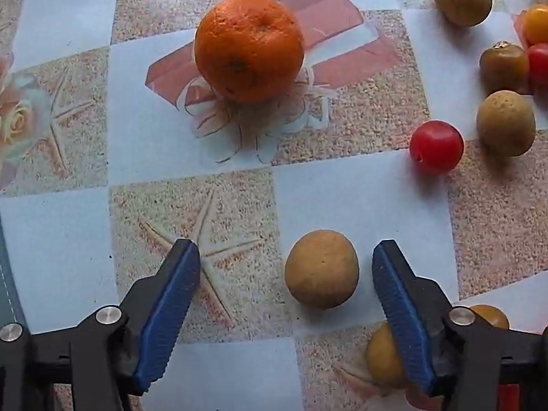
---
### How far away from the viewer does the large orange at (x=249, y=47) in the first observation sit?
106 millimetres

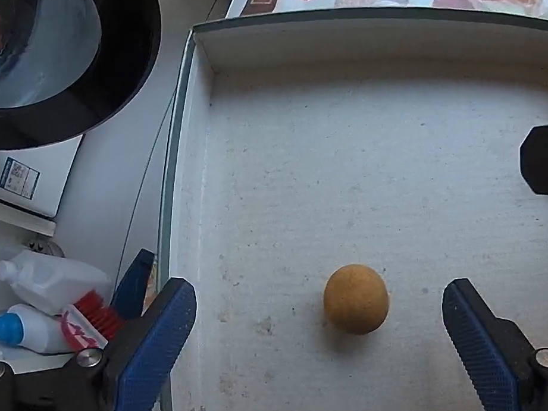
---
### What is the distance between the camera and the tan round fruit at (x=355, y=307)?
122 millimetres

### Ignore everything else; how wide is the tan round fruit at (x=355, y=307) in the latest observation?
24 millimetres

